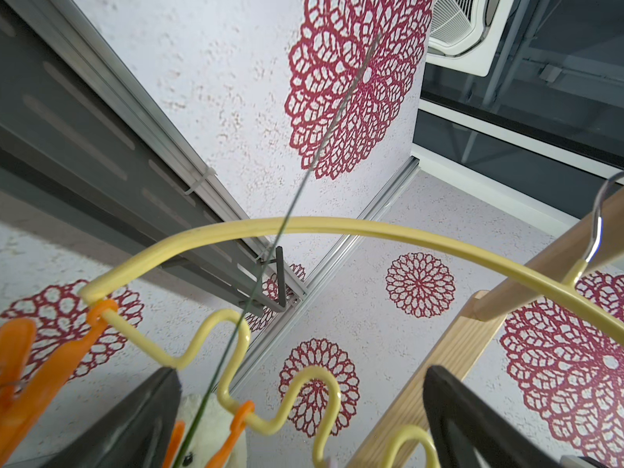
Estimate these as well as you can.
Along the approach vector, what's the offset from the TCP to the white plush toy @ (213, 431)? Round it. The white plush toy @ (213, 431): 12 centimeters.
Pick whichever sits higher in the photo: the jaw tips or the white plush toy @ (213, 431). The jaw tips are higher in the photo.
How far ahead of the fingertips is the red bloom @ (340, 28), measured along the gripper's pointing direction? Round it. 39 centimeters or so.
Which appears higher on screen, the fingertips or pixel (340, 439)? In the photo, the fingertips appear higher than pixel (340, 439).
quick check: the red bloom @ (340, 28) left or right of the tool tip The answer is right.
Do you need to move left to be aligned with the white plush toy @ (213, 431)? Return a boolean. True
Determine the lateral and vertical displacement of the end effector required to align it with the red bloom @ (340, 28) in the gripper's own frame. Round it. The in-plane displacement from the gripper axis to the red bloom @ (340, 28) amounts to 5 centimeters right and 16 centimeters up.
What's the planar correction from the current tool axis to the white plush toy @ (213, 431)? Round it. It's 11 centimeters left and 25 centimeters down in the gripper's frame.
